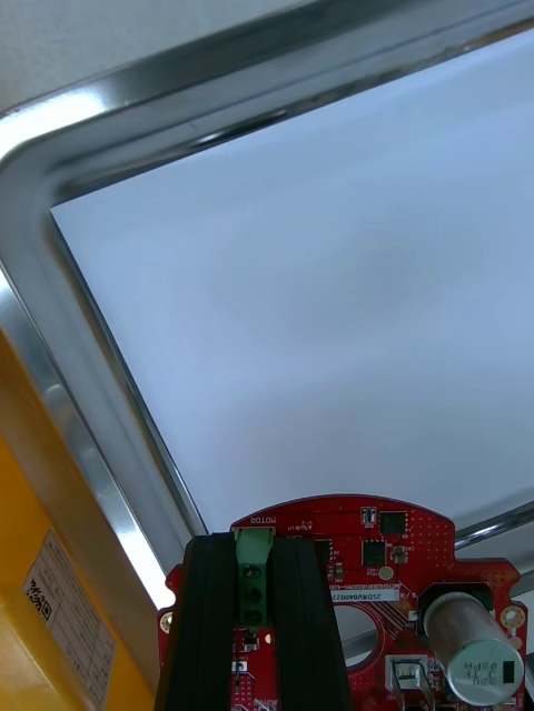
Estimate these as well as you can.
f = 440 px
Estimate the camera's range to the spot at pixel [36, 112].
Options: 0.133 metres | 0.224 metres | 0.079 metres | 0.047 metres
0.133 metres
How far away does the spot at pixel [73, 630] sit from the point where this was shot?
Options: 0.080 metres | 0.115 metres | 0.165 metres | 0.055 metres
0.165 metres
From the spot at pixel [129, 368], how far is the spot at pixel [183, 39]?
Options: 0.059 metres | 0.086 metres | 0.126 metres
0.126 metres
